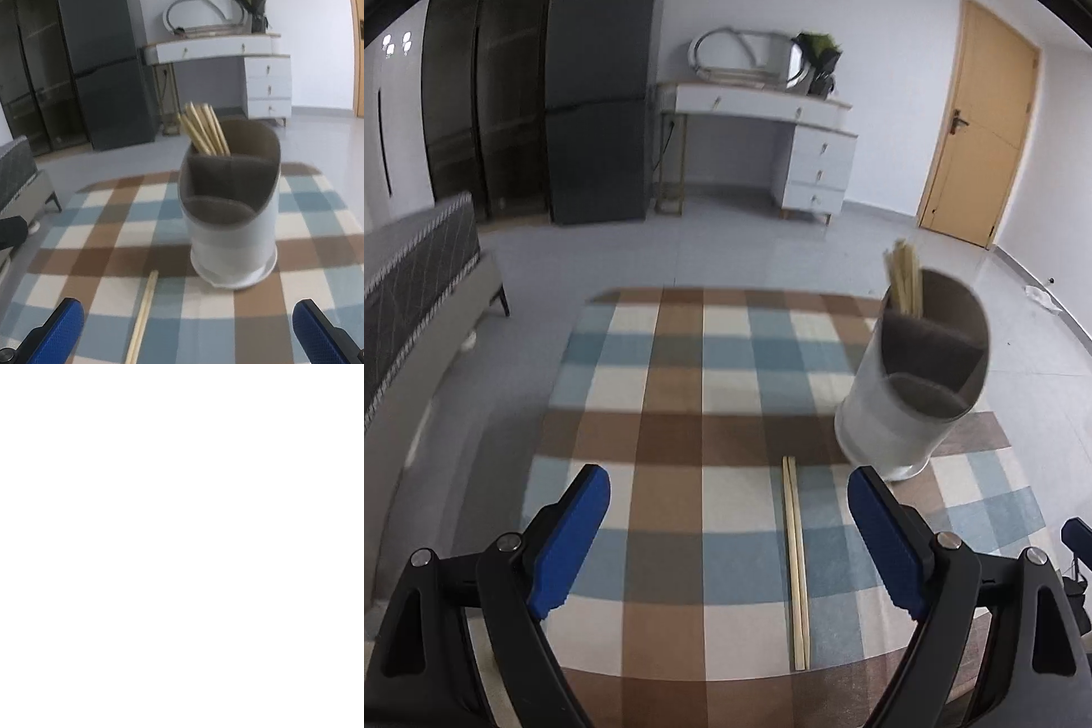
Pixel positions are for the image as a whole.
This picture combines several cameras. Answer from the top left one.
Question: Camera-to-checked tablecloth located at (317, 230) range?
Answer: around 35.2 centimetres

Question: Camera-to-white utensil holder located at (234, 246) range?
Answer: around 24.6 centimetres

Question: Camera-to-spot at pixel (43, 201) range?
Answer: around 105.7 centimetres

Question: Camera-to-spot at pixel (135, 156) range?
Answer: around 167.4 centimetres

